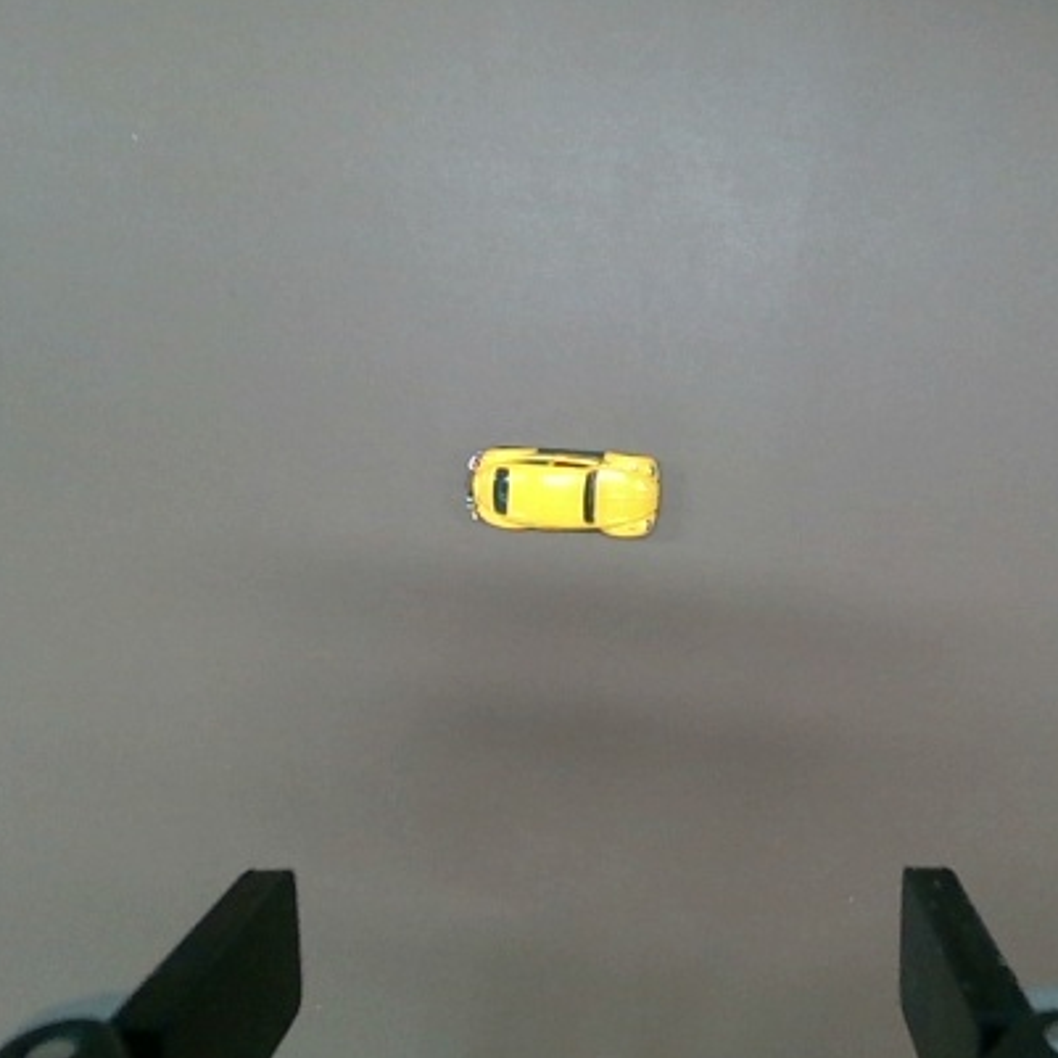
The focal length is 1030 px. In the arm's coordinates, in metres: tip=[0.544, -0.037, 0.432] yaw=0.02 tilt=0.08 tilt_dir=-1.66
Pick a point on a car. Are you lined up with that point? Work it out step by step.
Car: pixel (521, 489)
Going straight down, the gripper lands at: (656, 492)
Offset right in the image ≈ -0.074 m
Offset up in the image ≈ 0.004 m
Image right, in the arm's axes = (cos(yaw), sin(yaw)) = (cos(0.02), sin(0.02)) = (1.000, 0.020)
Image up, in the arm's axes = (-sin(yaw), cos(yaw)) = (-0.020, 1.000)
Move = offset right × image right + offset up × image up = -0.074 × (1.000, 0.020) + 0.004 × (-0.020, 1.000) = (-0.074, 0.003) m
New position = tip + move = (0.544, -0.037) + (-0.074, 0.003) = (0.470, -0.034) m
Length of the move = √((-0.074)² + 0.003²) = 0.074 m
Lined up (within 0.02 m)? 0.074 ≥ 0.02, so no
